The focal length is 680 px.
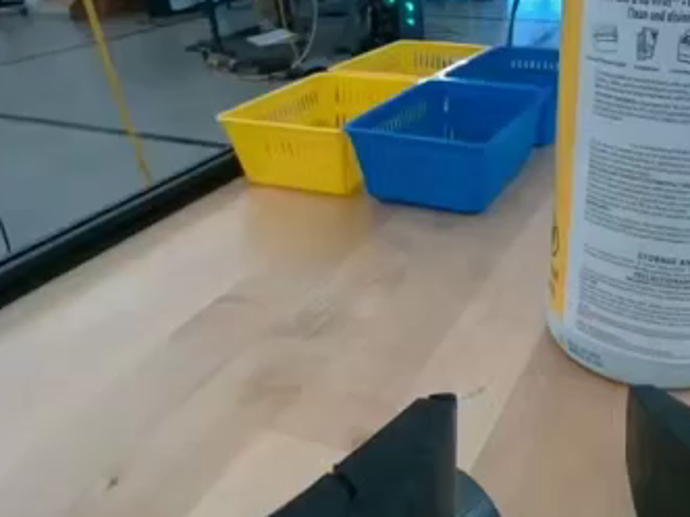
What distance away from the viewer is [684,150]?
0.241 meters

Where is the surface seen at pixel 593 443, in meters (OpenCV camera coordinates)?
(0.103, 0.077, 0.264)

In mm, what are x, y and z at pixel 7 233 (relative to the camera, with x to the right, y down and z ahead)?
(-1145, -80, 2584)

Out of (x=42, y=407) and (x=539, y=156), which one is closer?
(x=42, y=407)

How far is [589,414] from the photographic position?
0.279m

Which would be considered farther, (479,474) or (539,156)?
(539,156)

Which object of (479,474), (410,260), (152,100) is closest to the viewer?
(479,474)

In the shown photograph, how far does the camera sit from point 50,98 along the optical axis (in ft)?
13.688

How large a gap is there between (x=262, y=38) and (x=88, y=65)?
121.5 cm

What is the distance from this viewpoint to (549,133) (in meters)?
0.580

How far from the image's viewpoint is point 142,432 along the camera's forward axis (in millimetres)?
311

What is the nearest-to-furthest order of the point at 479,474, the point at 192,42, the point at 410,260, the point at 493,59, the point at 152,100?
the point at 479,474, the point at 410,260, the point at 493,59, the point at 152,100, the point at 192,42

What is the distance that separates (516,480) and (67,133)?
3690mm

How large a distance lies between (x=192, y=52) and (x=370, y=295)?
5055 millimetres

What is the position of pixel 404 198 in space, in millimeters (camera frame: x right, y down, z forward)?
(44, -44, 494)

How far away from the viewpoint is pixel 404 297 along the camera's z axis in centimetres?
38.7

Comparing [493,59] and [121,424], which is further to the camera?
[493,59]

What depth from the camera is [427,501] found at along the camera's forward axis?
76 mm

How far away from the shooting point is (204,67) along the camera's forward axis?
15.434 feet

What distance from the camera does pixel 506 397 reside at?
297mm

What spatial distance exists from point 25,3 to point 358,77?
266.75 inches

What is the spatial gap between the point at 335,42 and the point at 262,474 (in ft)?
15.326

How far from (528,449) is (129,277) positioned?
27.9 centimetres
